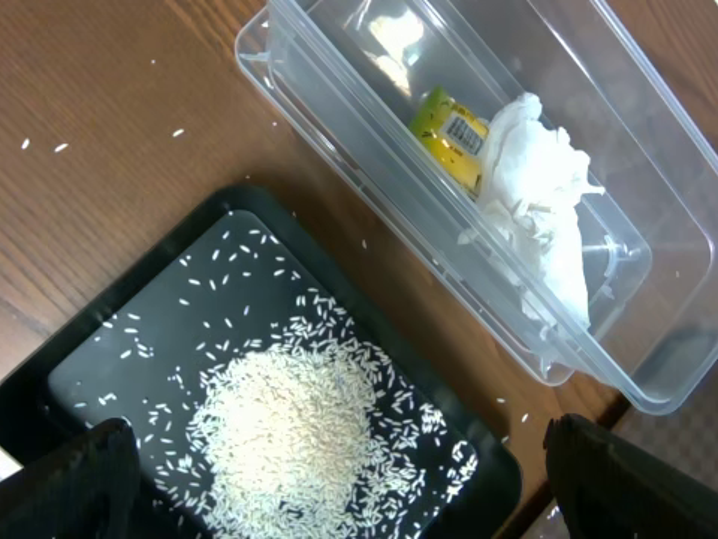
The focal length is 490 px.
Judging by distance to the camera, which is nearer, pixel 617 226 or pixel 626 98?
pixel 626 98

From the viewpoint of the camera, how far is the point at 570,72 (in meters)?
0.309

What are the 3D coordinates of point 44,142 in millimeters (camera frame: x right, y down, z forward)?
(-183, -73, 272)

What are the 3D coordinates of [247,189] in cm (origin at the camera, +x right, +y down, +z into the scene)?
(-7.0, -5.0, 30.1)

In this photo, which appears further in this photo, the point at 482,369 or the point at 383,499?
the point at 482,369

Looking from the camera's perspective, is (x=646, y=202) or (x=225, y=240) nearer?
(x=225, y=240)

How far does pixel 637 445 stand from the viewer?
391 mm

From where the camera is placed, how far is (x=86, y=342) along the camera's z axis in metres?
0.275

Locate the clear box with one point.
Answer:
(694, 195)

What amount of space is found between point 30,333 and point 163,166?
12.4cm

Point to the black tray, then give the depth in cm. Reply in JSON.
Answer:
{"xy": [53, 391], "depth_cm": 27.1}

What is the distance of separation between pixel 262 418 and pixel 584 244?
26.5 cm

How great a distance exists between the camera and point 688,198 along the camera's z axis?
31.2 centimetres

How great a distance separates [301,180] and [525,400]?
228 millimetres

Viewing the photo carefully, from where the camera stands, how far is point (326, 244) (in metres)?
0.321

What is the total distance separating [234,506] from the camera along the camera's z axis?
30.1cm

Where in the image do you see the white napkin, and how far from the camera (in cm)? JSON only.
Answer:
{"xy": [537, 189], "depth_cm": 30.9}

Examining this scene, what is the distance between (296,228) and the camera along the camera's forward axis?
31.0 cm

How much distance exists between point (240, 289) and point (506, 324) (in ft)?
0.612

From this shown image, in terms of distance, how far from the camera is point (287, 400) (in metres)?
0.311
